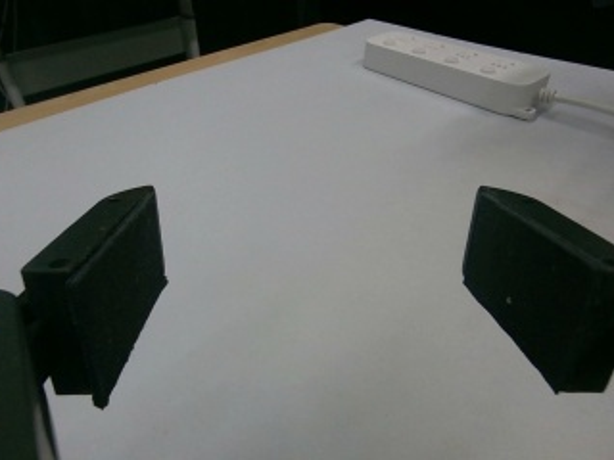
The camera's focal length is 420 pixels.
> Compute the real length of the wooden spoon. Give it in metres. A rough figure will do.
No wooden spoon in this image.
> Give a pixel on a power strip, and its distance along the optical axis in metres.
column 455, row 60, 0.44 m
